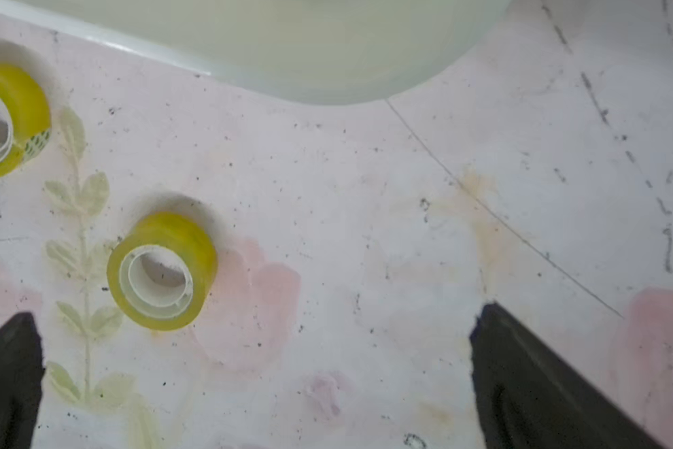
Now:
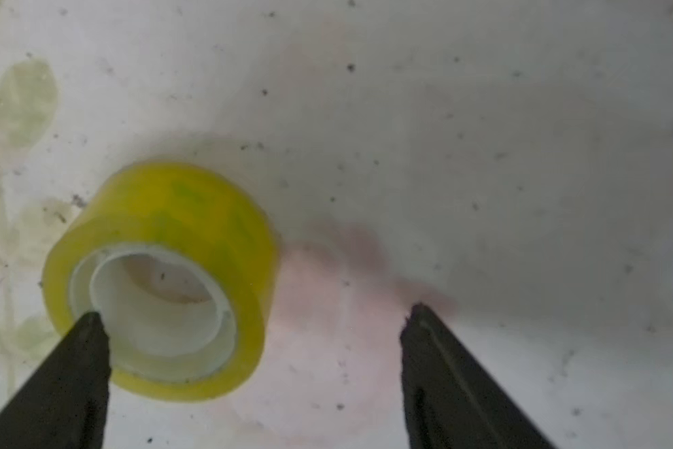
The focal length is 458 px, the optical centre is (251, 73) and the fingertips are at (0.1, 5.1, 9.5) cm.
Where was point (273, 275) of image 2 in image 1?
[213, 266]
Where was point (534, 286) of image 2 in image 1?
[331, 260]
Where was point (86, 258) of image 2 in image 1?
[125, 258]
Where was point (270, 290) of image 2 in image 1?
[211, 273]
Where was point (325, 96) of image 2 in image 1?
[222, 178]
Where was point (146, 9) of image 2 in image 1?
[145, 146]
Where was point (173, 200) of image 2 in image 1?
[164, 226]
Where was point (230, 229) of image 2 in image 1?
[191, 240]
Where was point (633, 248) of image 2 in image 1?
[367, 236]
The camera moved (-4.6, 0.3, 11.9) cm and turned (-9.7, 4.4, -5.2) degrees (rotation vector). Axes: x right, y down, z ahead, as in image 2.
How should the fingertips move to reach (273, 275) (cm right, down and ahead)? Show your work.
In image 1: (213, 266)
Lens distortion: small
Corrected for the turn = (213, 266) rotated by (9.7, -4.4, 5.2) degrees = (167, 176)
Parallax in x = 167 - 273 = -106 px
Pixels from centre = 167 - 251 = -84 px
Depth = (focal length × move right - pixels from centre × move ahead) / parallax = (458 × (-4.6) - (-84) × 11.9) / (-106) = (-2106.8 - (-999.6)) / (-106) = -1107.2 / (-106) = 10.4 cm
Right of the camera ≈ 0.5 cm
Down from the camera ≈ 4.3 cm
Offset = (right, down, depth) - fingertips = (0.5, 4.3, 10.4) - (0.1, 5.1, 9.5) = (0.4, -0.8, 0.9) cm
Between the fingers? maybe
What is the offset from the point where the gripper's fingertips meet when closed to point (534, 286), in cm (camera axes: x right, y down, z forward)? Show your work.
In image 1: (331, 260)
Lens distortion: small
Corrected for the turn = (331, 260) rotated by (9.7, -4.4, 5.2) degrees = (279, 178)
Parallax in x = 279 - 534 = -255 px
Pixels from centre = 279 - 251 = 28 px
Depth = (focal length × move right - pixels from centre × move ahead) / parallax = (458 × (-4.6) - 28 × 11.9) / (-255) = (-2106.8 - 333.2) / (-255) = -2440 / (-255) = 9.6 cm
Right of the camera ≈ 5.9 cm
Down from the camera ≈ 4.2 cm
Offset = (right, down, depth) - fingertips = (5.9, 4.2, 9.6) - (0.1, 5.1, 9.5) = (5.8, -0.9, 0.1) cm
Between the fingers? no
